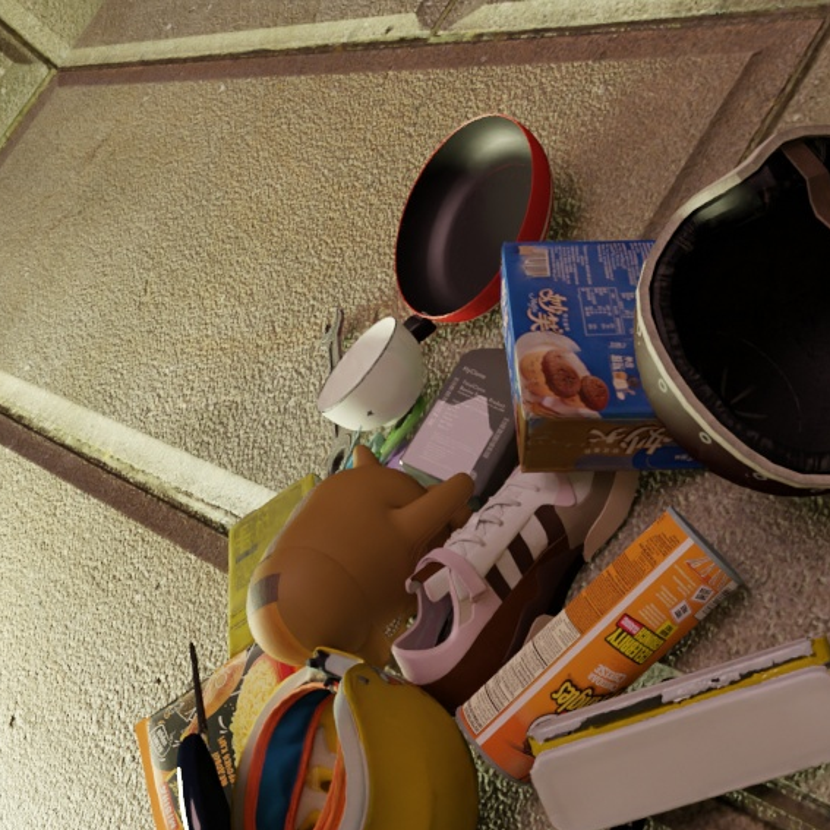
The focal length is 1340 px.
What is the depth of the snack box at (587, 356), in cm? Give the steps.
Opposite edges: (599, 241), (599, 471)
Real size across the line of sight ≈ 18.2 cm
Apparent size = 471 - 241 = 230 px
Depth = focal length · real size / apparent size = 1340 · 18.2 / 230 = 106.0 cm
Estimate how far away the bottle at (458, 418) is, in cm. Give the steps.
Opposite edges: (503, 350), (422, 483)
Real size across the line of sight ≈ 13.7 cm
Apparent size = √((503 - 422)² + (483 - 350)²) = 156 px
Depth = focal length · real size / apparent size = 1340 · 13.7 / 156 = 117.7 cm
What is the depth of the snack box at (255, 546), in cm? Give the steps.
Opposite edges: (300, 478), (229, 656)
Real size across the line of sight ≈ 18.4 cm
Apparent size = √((300 - 229)² + (656 - 478)²) = 192 px
Depth = focal length · real size / apparent size = 1340 · 18.4 / 192 = 128.4 cm
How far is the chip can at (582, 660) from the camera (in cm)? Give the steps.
Opposite edges: (480, 754), (707, 542)
Real size across the line of sight ≈ 22.2 cm
Apparent size = √((707 - 480)² + (754 - 542)²) = 311 px
Depth = focal length · real size / apparent size = 1340 · 22.2 / 311 = 95.7 cm
